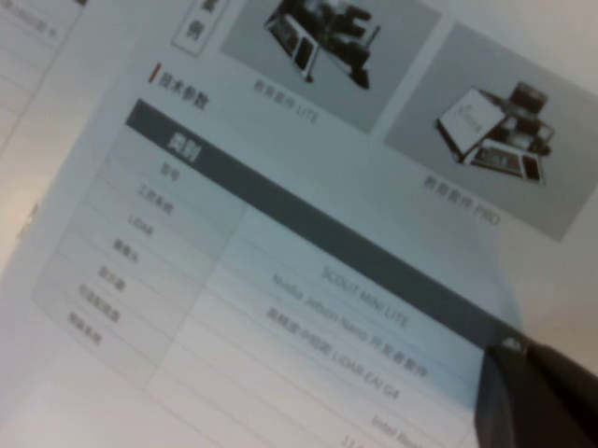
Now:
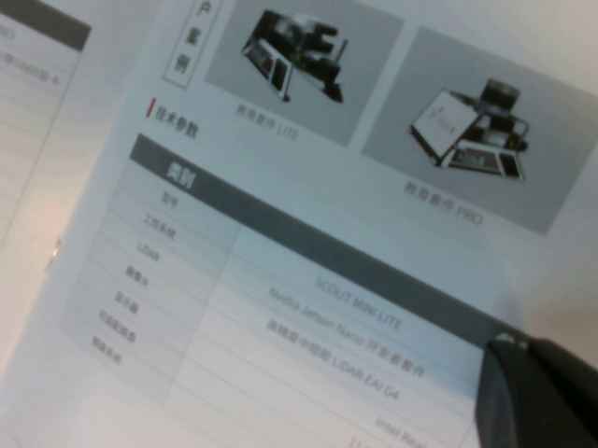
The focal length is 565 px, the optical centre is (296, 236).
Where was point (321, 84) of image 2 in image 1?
[348, 68]
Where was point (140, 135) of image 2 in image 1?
[140, 101]
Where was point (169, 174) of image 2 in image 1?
[171, 144]
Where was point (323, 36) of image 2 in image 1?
[355, 20]
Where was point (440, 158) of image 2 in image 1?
[463, 154]
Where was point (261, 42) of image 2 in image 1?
[287, 18]
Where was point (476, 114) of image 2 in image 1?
[503, 115]
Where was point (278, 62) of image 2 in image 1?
[304, 40]
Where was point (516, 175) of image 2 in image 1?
[537, 178]
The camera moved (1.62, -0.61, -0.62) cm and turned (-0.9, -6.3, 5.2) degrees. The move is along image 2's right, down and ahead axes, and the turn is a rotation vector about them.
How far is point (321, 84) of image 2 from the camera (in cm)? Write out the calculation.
Match in image 1: (348, 68)
Lens distortion: small
Without the rotation = (348, 68) rotated by (0.9, 6.3, -5.2) degrees = (396, 49)
Disparity in x = 396 - 321 = 75 px
Pixels from centre = 396 - 296 = 100 px
Depth = (focal length × move right - pixels from centre × move ahead) / disparity = (565 × 1.62 - 100 × (-0.62)) / 75 = (915.3 - (-62)) / 75 = 977.3 / 75 = 13.0 cm
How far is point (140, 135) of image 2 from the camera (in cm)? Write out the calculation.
Match in image 1: (140, 101)
Lens distortion: small
Without the rotation = (140, 101) rotated by (0.9, 6.3, -5.2) degrees = (193, 107)
Disparity in x = 193 - 140 = 53 px
Pixels from centre = 193 - 296 = -103 px
Depth = (focal length × move right - pixels from centre × move ahead) / disparity = (565 × 1.62 - (-103) × (-0.62)) / 53 = (915.3 - 63.86) / 53 = 851.44 / 53 = 16.1 cm
